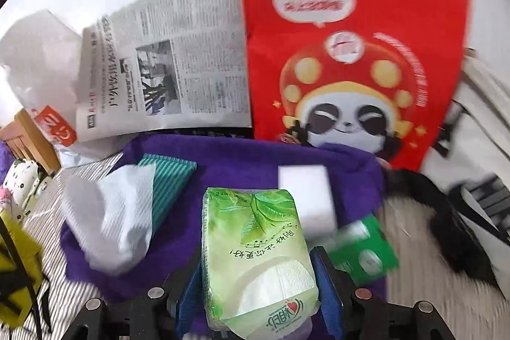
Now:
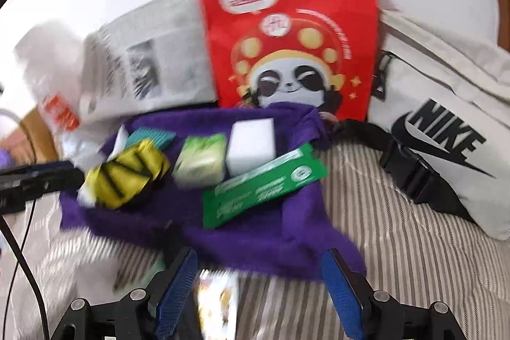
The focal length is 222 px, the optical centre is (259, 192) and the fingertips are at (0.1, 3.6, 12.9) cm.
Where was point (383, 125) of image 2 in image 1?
[438, 183]
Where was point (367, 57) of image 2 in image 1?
[440, 107]
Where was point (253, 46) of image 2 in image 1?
[310, 69]
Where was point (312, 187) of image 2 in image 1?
[383, 281]
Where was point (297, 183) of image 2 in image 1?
[367, 275]
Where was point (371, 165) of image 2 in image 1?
[420, 226]
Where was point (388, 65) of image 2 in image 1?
[458, 120]
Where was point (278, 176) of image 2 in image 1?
[344, 260]
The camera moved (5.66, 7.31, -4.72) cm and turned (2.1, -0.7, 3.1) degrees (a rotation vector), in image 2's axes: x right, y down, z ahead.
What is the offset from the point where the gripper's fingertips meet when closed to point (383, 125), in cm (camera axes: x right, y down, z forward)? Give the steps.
Match in image 1: (438, 183)
Lens distortion: too large to triangulate
Depth: about 25.1 cm
Right of the camera: about 16.3 cm
Down from the camera: about -8.8 cm
Offset = (right, down, depth) - fingertips = (16.3, -8.8, 25.1) - (0.1, 3.6, 12.9) = (16.2, -12.4, 12.2) cm
Between the fingers? no
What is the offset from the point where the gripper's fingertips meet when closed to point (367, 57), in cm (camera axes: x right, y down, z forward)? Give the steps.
Match in image 1: (440, 107)
Lens distortion: too large to triangulate
Depth: about 21.7 cm
Right of the camera: about 13.5 cm
Down from the camera: about -17.0 cm
Offset = (right, down, depth) - fingertips = (13.5, -17.0, 21.7) - (0.1, 3.6, 12.9) = (13.4, -20.6, 8.8) cm
Between the fingers? no
